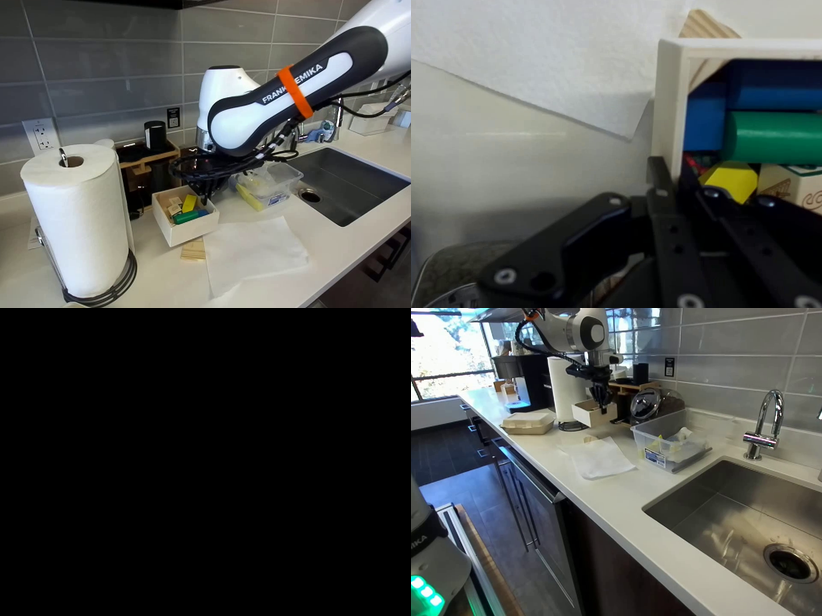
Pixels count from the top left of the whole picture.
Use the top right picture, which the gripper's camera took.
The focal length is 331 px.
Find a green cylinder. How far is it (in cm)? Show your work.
Position in the image: (788, 138)
Endpoints: (785, 163), (786, 112)
Apparent size = sqrt((786 - 785)**2 + (163 - 112)**2) = 51 px
True size ~ 2.7 cm
Distance from the camera = focal length * true size / apparent size = 331 * 2.7 / 51 = 17.5 cm
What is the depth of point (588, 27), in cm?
24.9
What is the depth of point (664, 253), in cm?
8.7
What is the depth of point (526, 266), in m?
0.089
